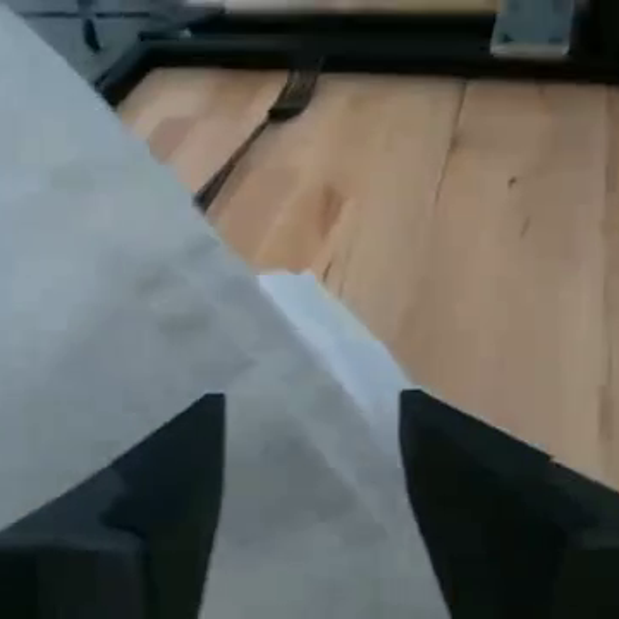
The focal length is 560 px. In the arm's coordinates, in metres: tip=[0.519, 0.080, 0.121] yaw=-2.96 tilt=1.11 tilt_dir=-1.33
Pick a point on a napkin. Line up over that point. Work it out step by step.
Napkin: at (38, 310)
Where the gripper would land: (339, 601)
Offset right in the image ~ -0.057 m
Offset up in the image ~ 0.023 m
Image right, in the arm's axes = (cos(yaw), sin(yaw)) = (cos(-2.96), sin(-2.96)) = (-0.984, -0.181)
Image up, in the arm's axes = (-sin(yaw), cos(yaw)) = (0.181, -0.984)
Move = offset right * image right + offset up * image up = -0.057 * (-0.984, -0.181) + 0.023 * (0.181, -0.984) = (0.060, -0.012) m
New position = tip + move = (0.519, 0.080) + (0.060, -0.012) = (0.579, 0.068) m
Length of the move = sqrt(0.060**2 + (-0.012)**2) = 0.061 m
Already lined up (within 0.02 m)? 0.061 >= 0.02, so no
